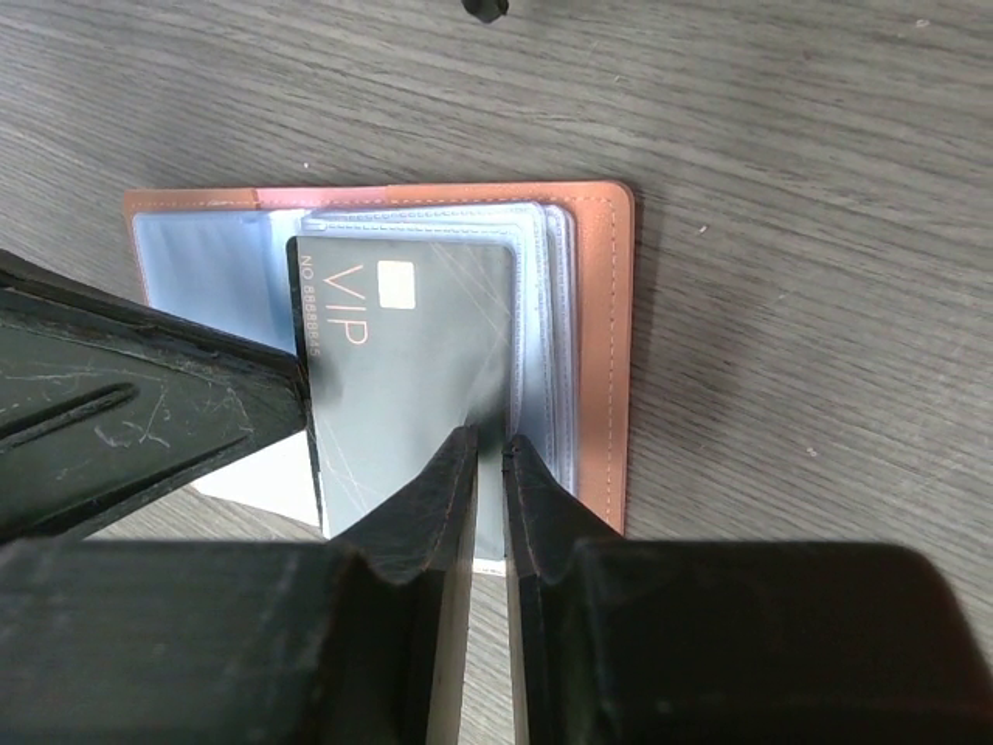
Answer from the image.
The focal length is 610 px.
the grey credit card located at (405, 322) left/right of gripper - left
